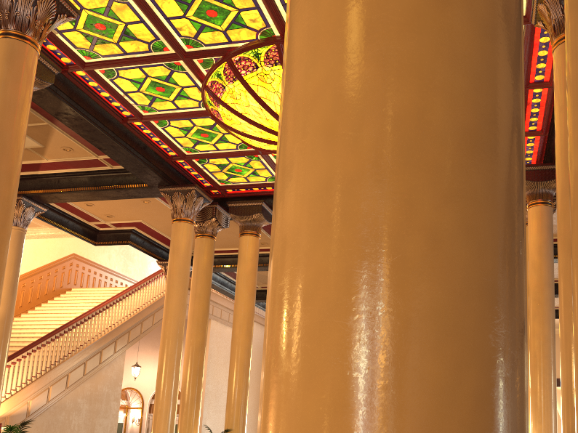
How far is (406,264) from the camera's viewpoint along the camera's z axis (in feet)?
2.28

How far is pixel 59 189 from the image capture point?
11.3 meters

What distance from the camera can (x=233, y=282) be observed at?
18209 millimetres

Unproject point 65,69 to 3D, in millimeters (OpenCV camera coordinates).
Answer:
(-2592, -1668, 7988)

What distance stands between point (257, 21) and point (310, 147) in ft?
20.8

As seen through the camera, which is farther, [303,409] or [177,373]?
[177,373]

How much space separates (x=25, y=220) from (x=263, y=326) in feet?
52.0

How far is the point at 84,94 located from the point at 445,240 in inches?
329

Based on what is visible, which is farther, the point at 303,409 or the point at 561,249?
the point at 561,249

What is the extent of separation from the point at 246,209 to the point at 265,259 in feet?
14.5

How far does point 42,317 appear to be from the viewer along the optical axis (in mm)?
18150

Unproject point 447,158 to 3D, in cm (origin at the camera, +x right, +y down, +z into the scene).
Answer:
(18, -7, 74)

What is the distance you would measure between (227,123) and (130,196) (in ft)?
11.3

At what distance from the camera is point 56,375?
14.0 metres

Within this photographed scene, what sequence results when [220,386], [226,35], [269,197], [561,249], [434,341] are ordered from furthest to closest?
[220,386]
[269,197]
[226,35]
[561,249]
[434,341]

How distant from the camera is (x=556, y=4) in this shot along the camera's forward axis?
17.6ft

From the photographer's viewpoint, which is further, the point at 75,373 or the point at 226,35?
the point at 75,373

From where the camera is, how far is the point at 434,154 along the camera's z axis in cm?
74

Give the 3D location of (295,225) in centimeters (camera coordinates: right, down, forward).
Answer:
(1, 1, 78)

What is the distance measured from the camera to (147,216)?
13114 millimetres

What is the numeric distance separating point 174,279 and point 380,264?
972 centimetres

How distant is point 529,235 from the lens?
877 centimetres

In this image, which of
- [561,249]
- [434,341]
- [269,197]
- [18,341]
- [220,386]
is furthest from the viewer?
[220,386]
